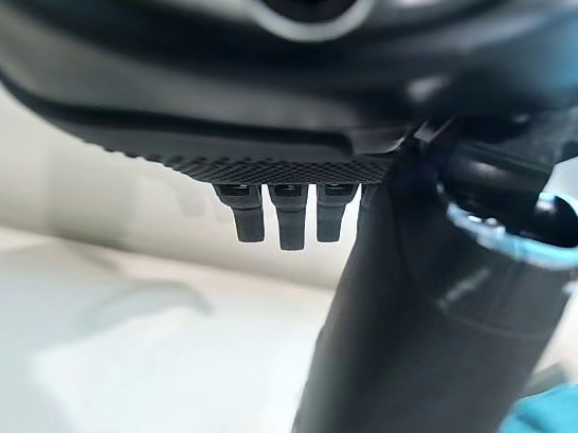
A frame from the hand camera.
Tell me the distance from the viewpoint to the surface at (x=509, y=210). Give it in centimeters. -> ~5.8 cm
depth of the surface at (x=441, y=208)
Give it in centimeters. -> ~6.0 cm
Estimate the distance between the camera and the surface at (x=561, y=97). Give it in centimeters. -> ~5.1 cm
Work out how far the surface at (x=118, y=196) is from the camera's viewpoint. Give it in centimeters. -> ~25.0 cm
